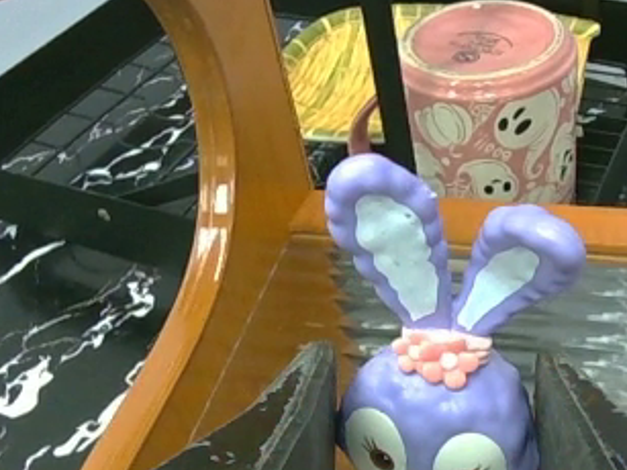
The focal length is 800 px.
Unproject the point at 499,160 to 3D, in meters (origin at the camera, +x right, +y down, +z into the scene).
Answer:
(0.082, -0.033, 0.347)

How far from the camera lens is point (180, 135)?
61.0 cm

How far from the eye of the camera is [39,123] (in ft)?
1.967

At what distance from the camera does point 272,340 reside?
237mm

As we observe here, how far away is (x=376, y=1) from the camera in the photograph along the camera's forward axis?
275 mm

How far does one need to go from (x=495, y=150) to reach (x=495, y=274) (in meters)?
0.235

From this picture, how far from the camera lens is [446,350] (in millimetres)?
124

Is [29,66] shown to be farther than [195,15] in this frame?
Yes

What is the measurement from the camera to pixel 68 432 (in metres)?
0.419

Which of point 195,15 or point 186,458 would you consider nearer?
point 186,458

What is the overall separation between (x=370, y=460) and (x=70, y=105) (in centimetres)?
57.0

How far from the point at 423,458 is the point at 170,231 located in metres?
0.324

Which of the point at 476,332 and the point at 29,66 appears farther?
the point at 29,66

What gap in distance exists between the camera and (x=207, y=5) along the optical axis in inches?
7.80

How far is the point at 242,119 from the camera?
8.60 inches

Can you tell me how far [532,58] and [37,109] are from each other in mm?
382

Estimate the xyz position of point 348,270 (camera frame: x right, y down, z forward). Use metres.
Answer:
(0.011, 0.011, 0.246)

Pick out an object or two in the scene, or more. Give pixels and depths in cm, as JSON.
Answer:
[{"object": "purple bunny toy", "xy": [436, 450], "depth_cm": 12.0}, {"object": "pink mug", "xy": [487, 95], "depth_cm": 33.2}]
